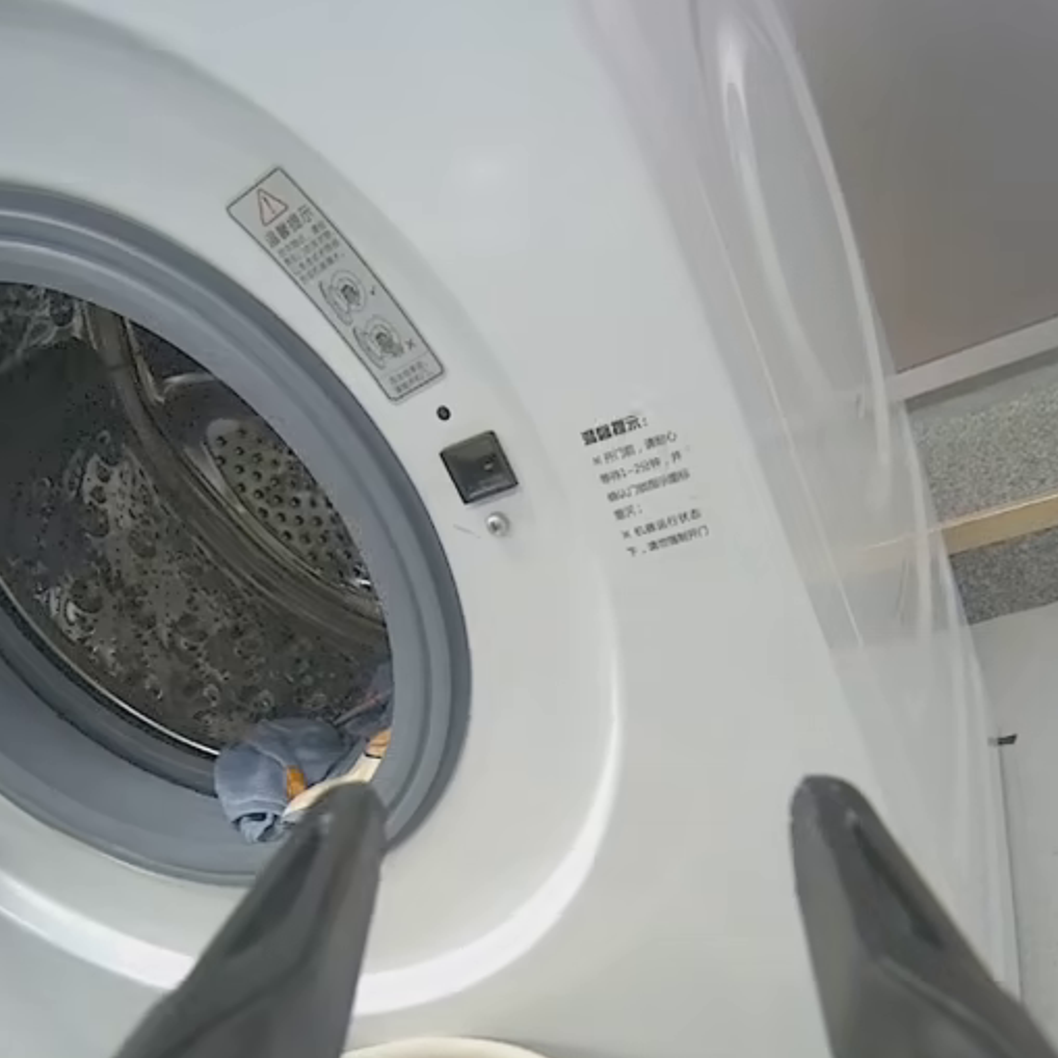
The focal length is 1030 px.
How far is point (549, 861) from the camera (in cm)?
46.7
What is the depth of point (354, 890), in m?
0.092
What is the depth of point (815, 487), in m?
0.388
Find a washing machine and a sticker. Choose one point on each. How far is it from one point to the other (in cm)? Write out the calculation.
Washing machine: pixel (368, 283), depth ≈ 34.0 cm
Sticker: pixel (285, 221), depth ≈ 33.5 cm
Offset across the image ≈ 3.2 cm
Depth offset = 34.0 - 33.5 = 0.5 cm
Distance = sqrt(offset across the image^2 + depth offset^2) = sqrt(3.2^2 + 0.5^2) = 3.2 cm
